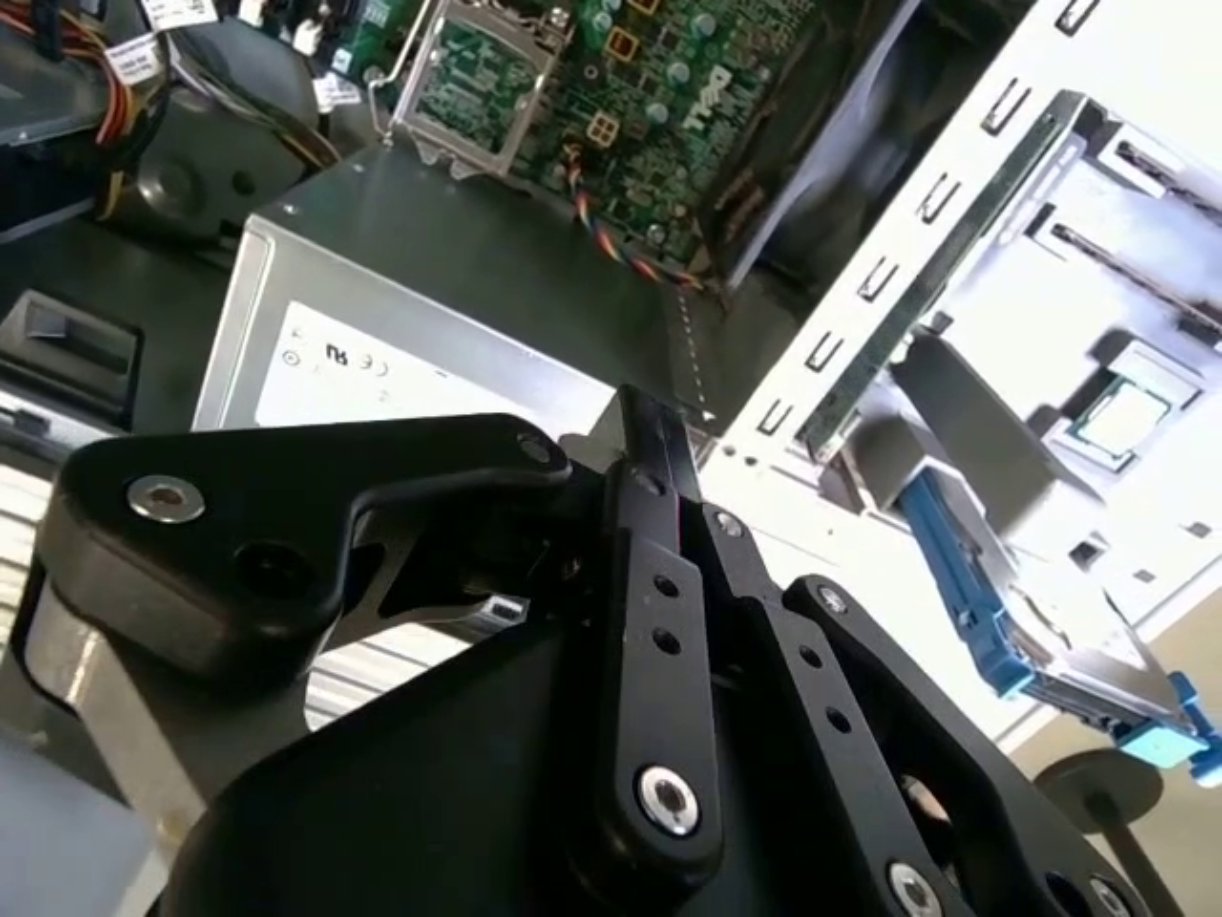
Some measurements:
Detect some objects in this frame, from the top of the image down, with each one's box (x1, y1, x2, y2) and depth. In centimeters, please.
green motherboard: [332, 0, 819, 266]; 30.8 cm
multicolored wire cable: [565, 145, 706, 290]; 24.9 cm

